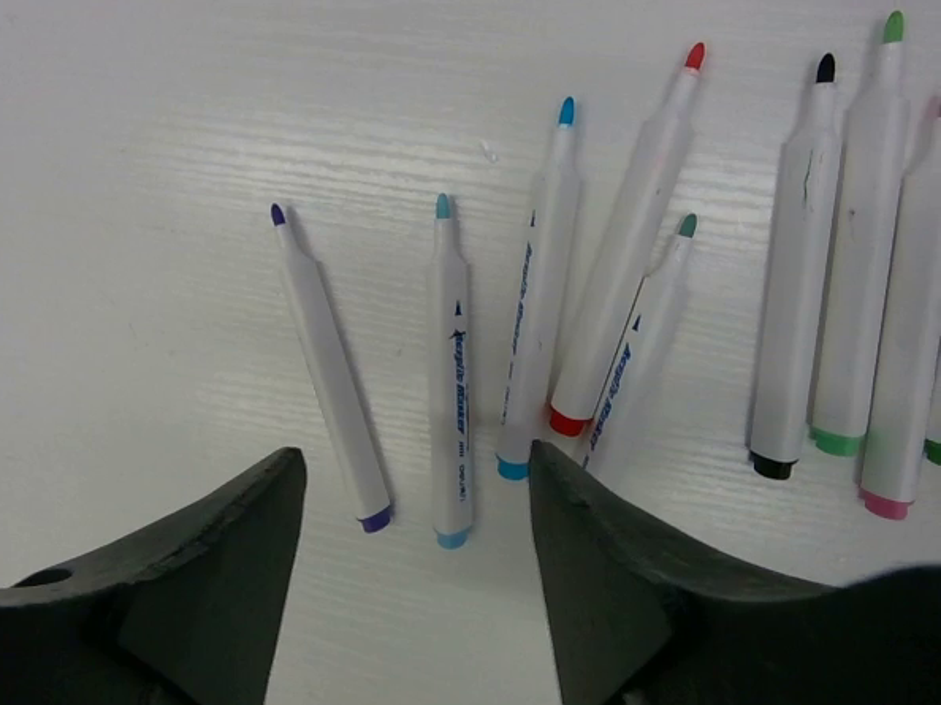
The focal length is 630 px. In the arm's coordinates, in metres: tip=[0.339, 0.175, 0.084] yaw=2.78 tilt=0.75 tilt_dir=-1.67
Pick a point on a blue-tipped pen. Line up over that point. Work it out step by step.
Blue-tipped pen: at (566, 119)
Going straight down, the gripper lands at: (458, 414)
Error right in the picture ≈ 0.032 m
Error up in the picture ≈ 0.085 m
Picture right, in the arm's axes = (cos(yaw), sin(yaw)) = (cos(2.78), sin(2.78)) = (-0.935, 0.354)
Picture up, in the arm's axes = (-sin(yaw), cos(yaw)) = (-0.354, -0.935)
Move = error right · picture right + error up · picture up = 0.032 · (-0.935, 0.354) + 0.085 · (-0.354, -0.935) = (-0.060, -0.068) m
Target = tip + move = (0.339, 0.175) + (-0.060, -0.068) = (0.279, 0.107) m
Distance to move = √((-0.060)² + (-0.068)²) = 0.091 m
Lined up before the move (within 0.02 m)? 0.091 ≥ 0.02, so no
